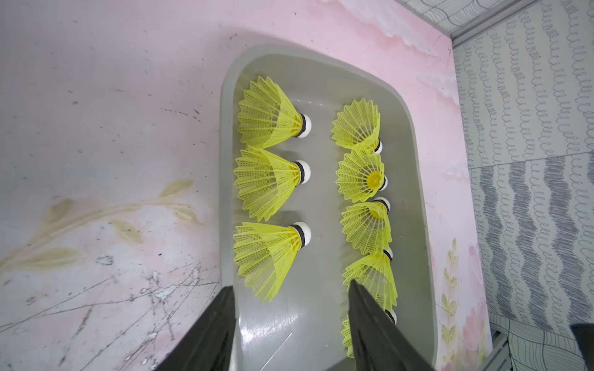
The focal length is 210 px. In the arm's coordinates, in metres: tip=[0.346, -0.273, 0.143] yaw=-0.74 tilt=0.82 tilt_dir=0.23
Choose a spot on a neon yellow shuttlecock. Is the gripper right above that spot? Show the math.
Neon yellow shuttlecock: at (267, 245)
Where the gripper would land: (225, 257)
Offset right in the image ≈ 0.018 m
Offset up in the image ≈ 0.014 m
Image right, in the arm's axes = (cos(yaw), sin(yaw)) = (cos(-0.74), sin(-0.74)) = (0.738, -0.674)
Image up, in the arm's axes = (-sin(yaw), cos(yaw)) = (0.674, 0.738)
Move = offset right × image right + offset up × image up = 0.018 × (0.738, -0.674) + 0.014 × (0.674, 0.738) = (0.023, -0.002) m
Goal = tip + move = (0.346, -0.273) + (0.023, -0.002) = (0.369, -0.275) m
Length of the move = √(0.023² + (-0.002)²) = 0.023 m
Lined up (within 0.02 m)? 0.023 ≥ 0.02, so no
